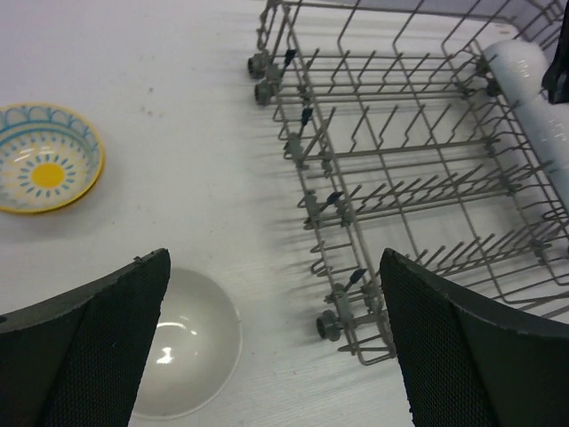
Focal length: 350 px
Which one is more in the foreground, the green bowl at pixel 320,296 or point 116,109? Green bowl not found.
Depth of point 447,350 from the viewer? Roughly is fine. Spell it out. Three inches.
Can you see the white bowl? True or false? True.
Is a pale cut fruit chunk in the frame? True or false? False.
